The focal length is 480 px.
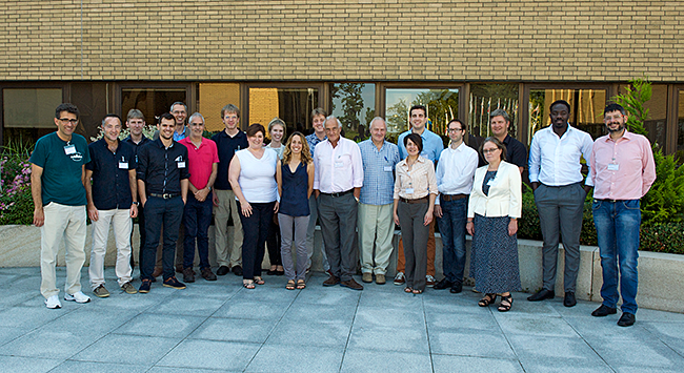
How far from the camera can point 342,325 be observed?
4.59 m

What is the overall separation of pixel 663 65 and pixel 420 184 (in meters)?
5.50

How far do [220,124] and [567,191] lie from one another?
21.0 ft

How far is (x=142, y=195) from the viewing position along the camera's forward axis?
568cm

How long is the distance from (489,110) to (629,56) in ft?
7.95

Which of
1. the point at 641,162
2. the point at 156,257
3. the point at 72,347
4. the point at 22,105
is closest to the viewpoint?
the point at 72,347

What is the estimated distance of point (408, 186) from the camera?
18.8ft

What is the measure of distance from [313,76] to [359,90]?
0.90 meters

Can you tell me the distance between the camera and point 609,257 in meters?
5.12

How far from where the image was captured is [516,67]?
8367 millimetres

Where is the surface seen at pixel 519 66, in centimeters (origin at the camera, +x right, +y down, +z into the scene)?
(307, -208, 836)

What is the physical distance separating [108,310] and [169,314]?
2.23 ft

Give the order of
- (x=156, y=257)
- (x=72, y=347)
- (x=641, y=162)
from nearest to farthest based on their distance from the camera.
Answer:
1. (x=72, y=347)
2. (x=641, y=162)
3. (x=156, y=257)

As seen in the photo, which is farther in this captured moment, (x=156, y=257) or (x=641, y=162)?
(x=156, y=257)

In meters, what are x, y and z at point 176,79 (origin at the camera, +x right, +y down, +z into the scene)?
(-3.10, -2.01, 9.03)

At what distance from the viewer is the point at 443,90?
8789mm

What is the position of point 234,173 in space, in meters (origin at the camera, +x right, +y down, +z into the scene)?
(-1.29, -0.15, 5.77)

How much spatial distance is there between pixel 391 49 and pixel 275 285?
4.75 meters

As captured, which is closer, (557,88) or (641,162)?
(641,162)

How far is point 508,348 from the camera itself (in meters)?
4.10

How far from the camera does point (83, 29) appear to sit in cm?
919

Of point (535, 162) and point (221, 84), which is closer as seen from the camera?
point (535, 162)

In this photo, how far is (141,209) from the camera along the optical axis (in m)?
5.89
